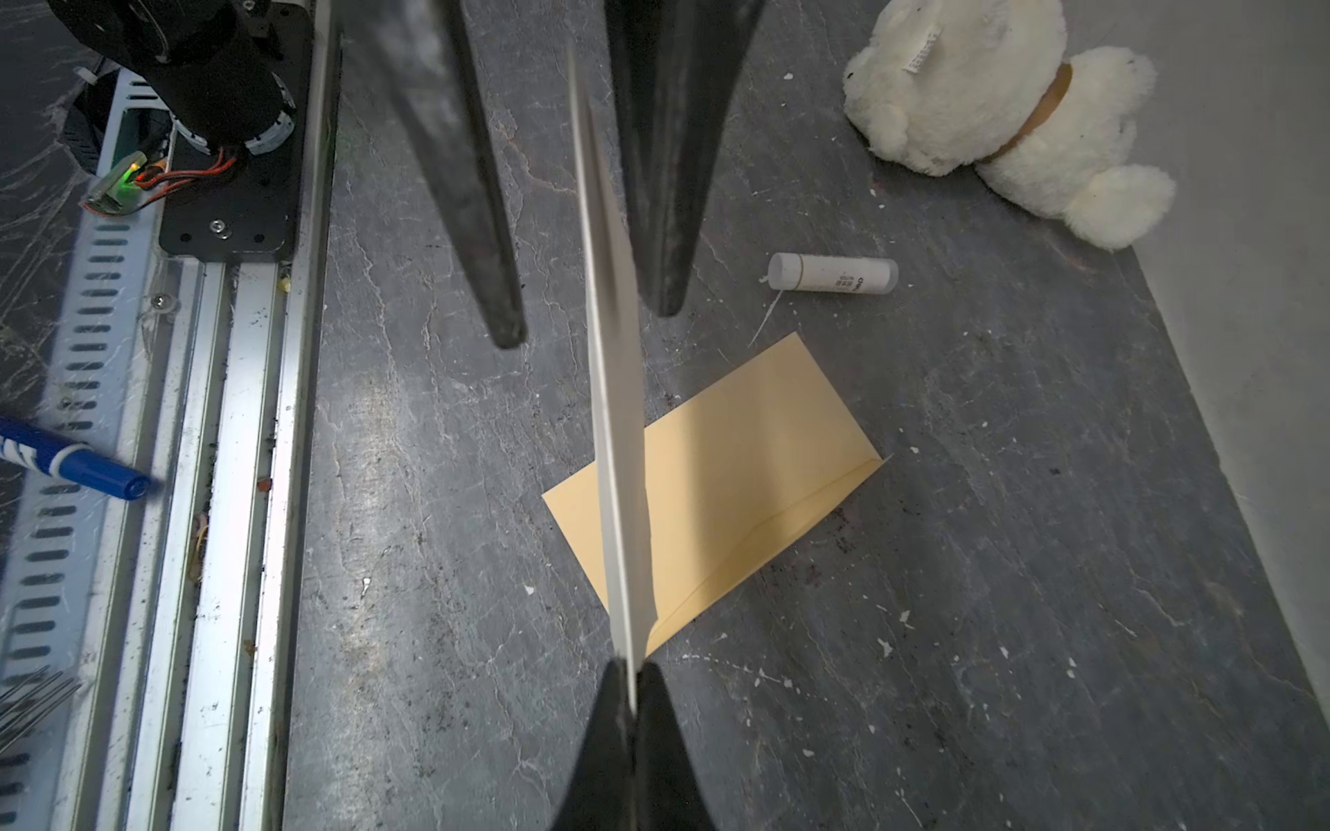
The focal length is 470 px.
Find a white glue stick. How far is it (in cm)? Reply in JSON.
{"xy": [852, 275], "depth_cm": 35.2}
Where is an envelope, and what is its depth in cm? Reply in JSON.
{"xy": [759, 454], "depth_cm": 32.5}
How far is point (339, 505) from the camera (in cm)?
27.3
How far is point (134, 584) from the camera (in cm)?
24.6
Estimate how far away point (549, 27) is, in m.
0.396
